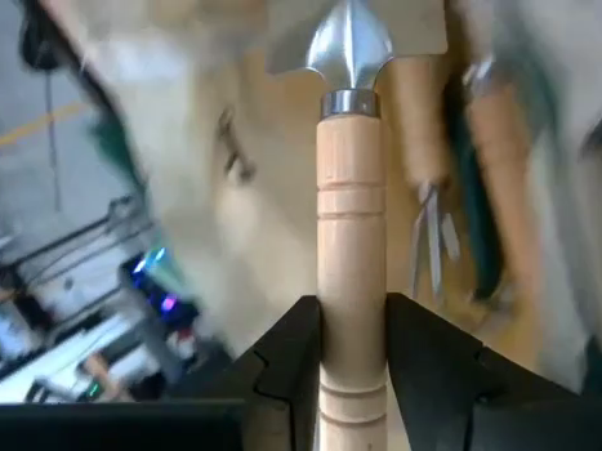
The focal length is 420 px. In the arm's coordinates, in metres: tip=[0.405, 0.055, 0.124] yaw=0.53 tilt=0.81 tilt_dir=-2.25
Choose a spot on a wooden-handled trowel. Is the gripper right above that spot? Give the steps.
Wooden-handled trowel: at (338, 38)
Spot straight below the gripper: (498, 188)
Gap right in the picture ≈ -0.022 m
Gap up in the picture ≈ 0.061 m
Picture right, in the arm's axes = (cos(yaw), sin(yaw)) = (cos(0.53), sin(0.53)) = (0.863, 0.506)
Picture up, in the arm's axes = (-sin(yaw), cos(yaw)) = (-0.506, 0.863)
Move = gap right * picture right + gap up * picture up = -0.022 * (0.863, 0.506) + 0.061 * (-0.506, 0.863) = (-0.050, 0.042) m
New position = tip + move = (0.405, 0.055) + (-0.050, 0.042) = (0.355, 0.097) m
Distance to move = sqrt((-0.050)^2 + 0.042^2) = 0.065 m
Lined up (within 0.02 m)? 0.065 >= 0.02, so no
